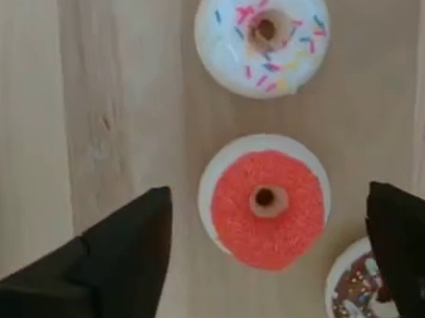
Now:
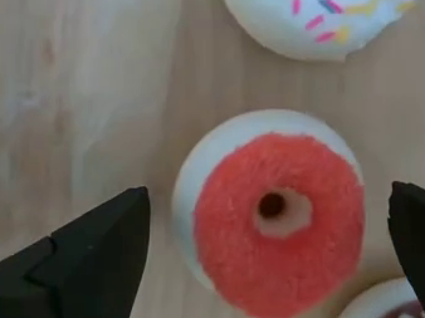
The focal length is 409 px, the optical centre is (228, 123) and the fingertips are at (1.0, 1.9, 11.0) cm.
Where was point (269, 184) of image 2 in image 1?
[254, 185]
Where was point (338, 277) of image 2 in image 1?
[311, 238]
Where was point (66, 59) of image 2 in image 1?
[118, 126]
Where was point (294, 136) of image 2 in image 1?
[264, 152]
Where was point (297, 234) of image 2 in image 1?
[281, 213]
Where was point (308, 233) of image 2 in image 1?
[287, 212]
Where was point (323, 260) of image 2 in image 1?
[299, 228]
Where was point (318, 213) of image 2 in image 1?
[292, 198]
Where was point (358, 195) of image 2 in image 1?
[315, 183]
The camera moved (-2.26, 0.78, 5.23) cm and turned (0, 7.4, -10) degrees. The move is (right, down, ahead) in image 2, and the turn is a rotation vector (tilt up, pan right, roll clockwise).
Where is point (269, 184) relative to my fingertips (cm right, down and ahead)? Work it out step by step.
Same point in image 1: (254, 185)
Lens distortion: small
Corrected for the turn = (254, 185) rotated by (0, -7.4, 10) degrees = (190, 184)
Parallax in x = 190 - 269 = -79 px
Pixels from centre = 190 - 228 = -38 px
Depth = (focal length * move right - pixels from centre * move ahead) / parallax = (409 * (-2.26) - (-38) * 5.23) / (-79) = (-924.34 - (-198.74)) / (-79) = -725.6 / (-79) = 9.2 cm
Right of the camera = (x - centre x) * depth / focal length = (269 - 228) * 9.2 / 409 = 0.9 cm
Down from the camera = (y - centre y) * depth / focal length = (184 - 123) * 9.2 / 409 = 1.4 cm
From the fingertips = (right, down, depth) - fingertips = (0.9, 1.4, 9.2) - (1.0, 1.9, 11.0) = (-0.1, -0.5, -1.8) cm
If I closed now, would that point be between the fingertips? maybe
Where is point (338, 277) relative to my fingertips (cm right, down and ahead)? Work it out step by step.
Same point in image 1: (311, 238)
Lens distortion: small
Corrected for the turn = (311, 238) rotated by (0, -7.4, 10) degrees = (237, 244)
Parallax in x = 237 - 338 = -101 px
Pixels from centre = 237 - 228 = 9 px
Depth = (focal length * move right - pixels from centre * move ahead) / parallax = (409 * (-2.26) - 9 * 5.23) / (-101) = (-924.34 - 47.07) / (-101) = -971.41 / (-101) = 9.6 cm
Right of the camera = (x - centre x) * depth / focal length = (338 - 228) * 9.6 / 409 = 2.6 cm
Down from the camera = (y - centre y) * depth / focal length = (277 - 123) * 9.6 / 409 = 3.6 cm
From the fingertips = (right, down, depth) - fingertips = (2.6, 3.6, 9.6) - (1.0, 1.9, 11.0) = (1.6, 1.7, -1.4) cm
If I closed now, would that point be between the fingertips? maybe
